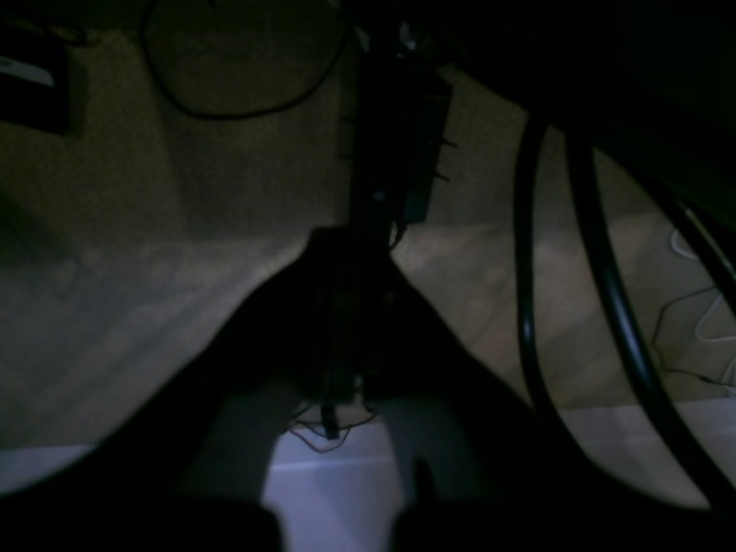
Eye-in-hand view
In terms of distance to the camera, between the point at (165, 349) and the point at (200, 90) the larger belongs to the point at (165, 349).
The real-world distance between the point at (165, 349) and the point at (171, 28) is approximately 13.0 inches.
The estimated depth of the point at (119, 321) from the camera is 17.1 inches.
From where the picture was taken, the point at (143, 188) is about 13.8 inches away.
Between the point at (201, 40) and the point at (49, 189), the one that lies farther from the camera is the point at (49, 189).
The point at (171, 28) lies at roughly 11.2 inches from the camera.
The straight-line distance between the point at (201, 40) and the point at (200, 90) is 1.4 inches.
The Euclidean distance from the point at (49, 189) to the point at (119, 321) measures 6.1 inches.
